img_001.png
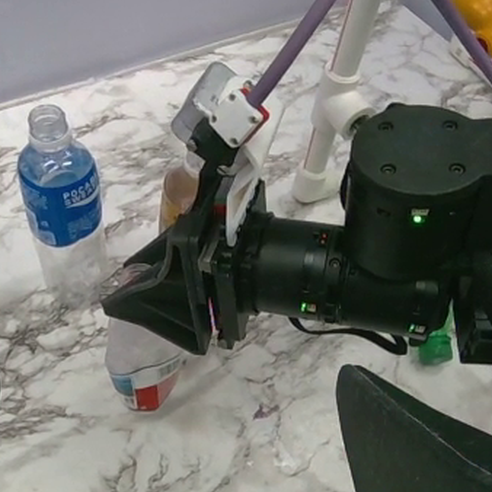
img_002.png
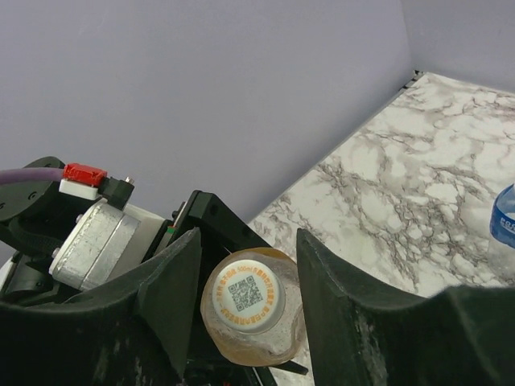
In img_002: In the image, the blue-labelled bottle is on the right.
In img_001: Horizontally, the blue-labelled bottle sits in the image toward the left.
